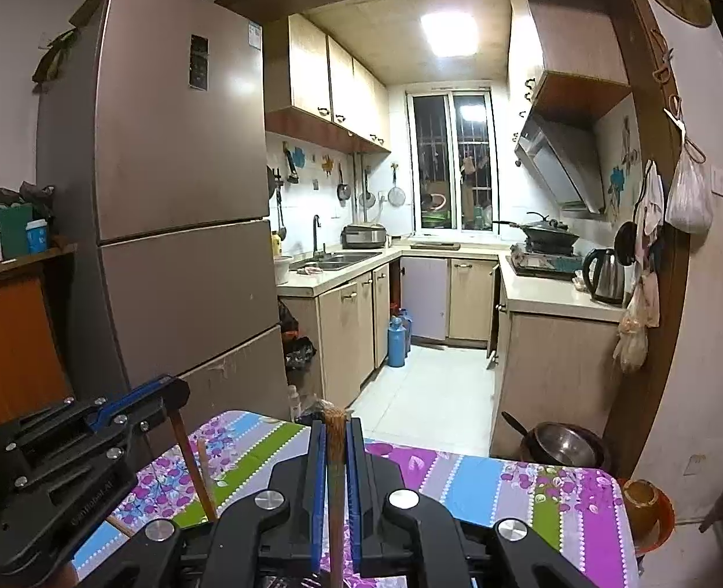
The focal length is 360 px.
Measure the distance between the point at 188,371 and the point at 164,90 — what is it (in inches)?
27.62

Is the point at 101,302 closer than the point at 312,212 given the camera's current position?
Yes

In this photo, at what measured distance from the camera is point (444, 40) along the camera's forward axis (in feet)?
6.435

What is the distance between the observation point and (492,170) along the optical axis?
116.31 inches

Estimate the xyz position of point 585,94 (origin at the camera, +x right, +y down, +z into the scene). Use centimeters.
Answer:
(95.6, -87.1, 111.7)

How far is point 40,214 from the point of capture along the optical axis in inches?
24.43

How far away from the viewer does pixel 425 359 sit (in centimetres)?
265.8

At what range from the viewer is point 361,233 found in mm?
2948

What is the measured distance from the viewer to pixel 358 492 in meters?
0.084

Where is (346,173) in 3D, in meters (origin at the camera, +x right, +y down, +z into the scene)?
(-0.120, -1.076, 3.061)

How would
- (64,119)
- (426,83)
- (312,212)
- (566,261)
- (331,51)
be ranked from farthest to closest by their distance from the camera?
(426,83) > (312,212) > (331,51) > (566,261) > (64,119)

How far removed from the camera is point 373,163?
315.2 centimetres

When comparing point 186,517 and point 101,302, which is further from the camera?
point 101,302

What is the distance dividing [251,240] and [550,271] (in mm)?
1476

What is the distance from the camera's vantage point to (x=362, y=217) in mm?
3277

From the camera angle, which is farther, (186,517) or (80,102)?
(80,102)

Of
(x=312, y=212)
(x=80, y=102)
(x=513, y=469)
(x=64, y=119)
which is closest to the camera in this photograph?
(x=513, y=469)

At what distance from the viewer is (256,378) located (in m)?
1.038

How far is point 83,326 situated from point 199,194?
457 mm

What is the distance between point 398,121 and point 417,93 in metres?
0.347

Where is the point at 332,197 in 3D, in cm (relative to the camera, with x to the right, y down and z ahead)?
(-22.7, -79.2, 285.8)

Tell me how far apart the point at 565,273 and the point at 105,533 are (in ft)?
6.538

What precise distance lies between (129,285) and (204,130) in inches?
17.24
